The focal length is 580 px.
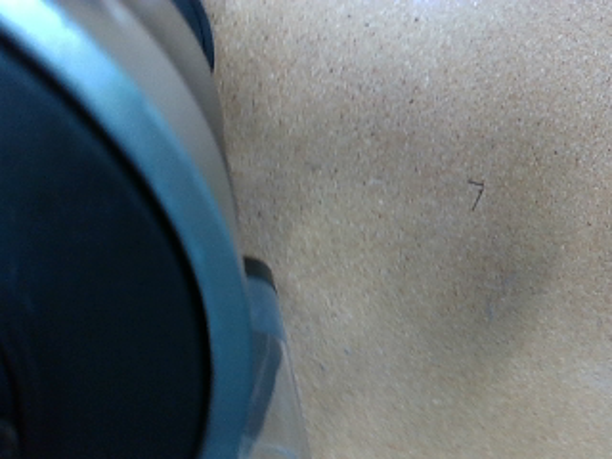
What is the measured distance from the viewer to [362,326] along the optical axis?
45.0 cm

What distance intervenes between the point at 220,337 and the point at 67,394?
19 mm

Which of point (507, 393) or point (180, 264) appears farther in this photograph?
point (507, 393)

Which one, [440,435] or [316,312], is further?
[440,435]

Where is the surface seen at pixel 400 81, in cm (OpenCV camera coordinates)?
(5.4, -9.4, 37.5)

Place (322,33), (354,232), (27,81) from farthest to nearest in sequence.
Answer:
(354,232)
(322,33)
(27,81)

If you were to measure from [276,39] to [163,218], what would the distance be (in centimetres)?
31.0

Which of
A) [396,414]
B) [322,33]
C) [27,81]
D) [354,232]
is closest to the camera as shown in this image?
[27,81]

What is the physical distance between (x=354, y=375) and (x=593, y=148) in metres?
0.247

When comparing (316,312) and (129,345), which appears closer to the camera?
(129,345)

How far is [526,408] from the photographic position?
51.6cm

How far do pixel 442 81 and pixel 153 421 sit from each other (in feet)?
1.130

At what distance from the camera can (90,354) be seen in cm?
6.8

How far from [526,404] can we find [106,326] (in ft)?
1.685

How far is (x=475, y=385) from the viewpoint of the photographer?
19.46 inches

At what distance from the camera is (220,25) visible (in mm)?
343

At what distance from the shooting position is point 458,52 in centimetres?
37.4

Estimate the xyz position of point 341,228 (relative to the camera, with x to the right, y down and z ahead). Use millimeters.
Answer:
(18, 0, 412)

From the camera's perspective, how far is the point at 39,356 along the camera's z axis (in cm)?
6.7

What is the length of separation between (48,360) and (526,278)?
436 millimetres

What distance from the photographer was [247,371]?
0.244 ft

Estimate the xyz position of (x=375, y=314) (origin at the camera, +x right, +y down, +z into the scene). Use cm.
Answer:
(4.6, 6.6, 44.8)

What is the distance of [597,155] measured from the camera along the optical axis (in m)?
0.422
